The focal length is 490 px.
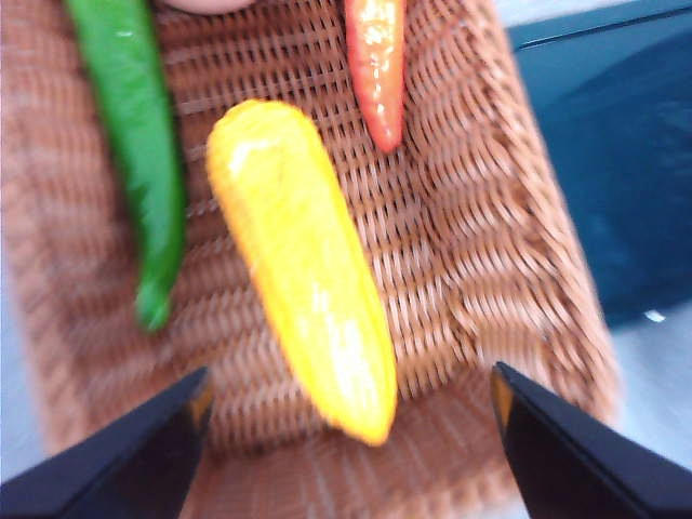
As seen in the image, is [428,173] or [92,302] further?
[428,173]

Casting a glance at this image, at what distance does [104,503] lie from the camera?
79 millimetres

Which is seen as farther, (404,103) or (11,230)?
(404,103)

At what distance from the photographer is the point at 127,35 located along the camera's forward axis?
0.207m

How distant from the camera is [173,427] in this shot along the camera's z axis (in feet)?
0.328

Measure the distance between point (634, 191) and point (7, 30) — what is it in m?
0.299

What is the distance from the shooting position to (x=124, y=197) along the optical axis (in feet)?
0.701

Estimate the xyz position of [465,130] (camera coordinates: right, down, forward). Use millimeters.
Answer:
(49, -57, 218)

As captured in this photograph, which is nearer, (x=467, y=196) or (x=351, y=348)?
(x=351, y=348)

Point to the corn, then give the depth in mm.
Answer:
(304, 271), 189 mm

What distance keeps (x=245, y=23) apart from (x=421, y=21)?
8.8 centimetres

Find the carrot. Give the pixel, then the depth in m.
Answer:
[375, 65], 0.225 m

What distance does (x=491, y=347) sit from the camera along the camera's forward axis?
22.5 centimetres

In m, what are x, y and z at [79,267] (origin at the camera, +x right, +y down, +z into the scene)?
(-0.100, 0.003, 0.179)

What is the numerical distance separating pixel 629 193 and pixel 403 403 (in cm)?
16.8

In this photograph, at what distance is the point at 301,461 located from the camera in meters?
0.212

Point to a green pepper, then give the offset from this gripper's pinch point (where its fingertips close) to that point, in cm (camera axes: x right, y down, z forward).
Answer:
[135,151], offset (-9.2, -7.5, 8.3)

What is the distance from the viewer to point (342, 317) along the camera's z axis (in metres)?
0.187

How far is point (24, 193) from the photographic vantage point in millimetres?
172

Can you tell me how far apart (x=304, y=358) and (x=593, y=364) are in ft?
0.365
